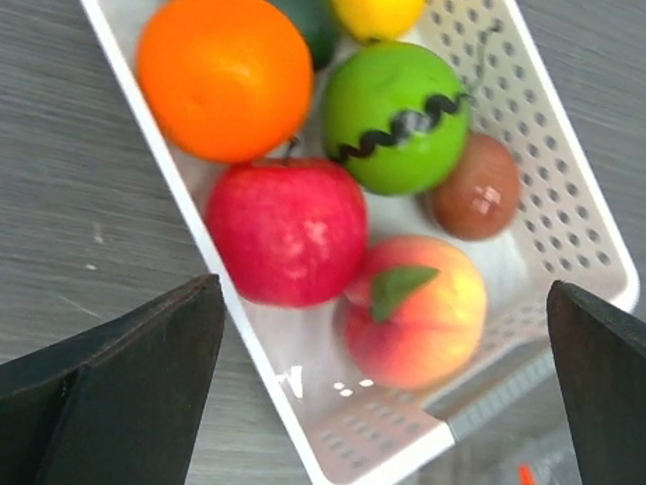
If you stuck a marker halfway between the brown fruit @ (x=474, y=202) and the orange fruit @ (x=226, y=76), which side of the marker would the brown fruit @ (x=474, y=202) be on, right or left?
Answer: Right
A graduated filter darkens the photo progressively toward its bottom edge. Which of the brown fruit @ (x=474, y=202) or the orange fruit @ (x=226, y=76) gets darkened more?
Answer: The brown fruit
Claim one: the orange fruit @ (x=226, y=76) sits left of the brown fruit @ (x=474, y=202). Claim two: the orange fruit @ (x=226, y=76) sits right of the brown fruit @ (x=474, y=202). Which claim is true, the first claim or the second claim?
Answer: The first claim
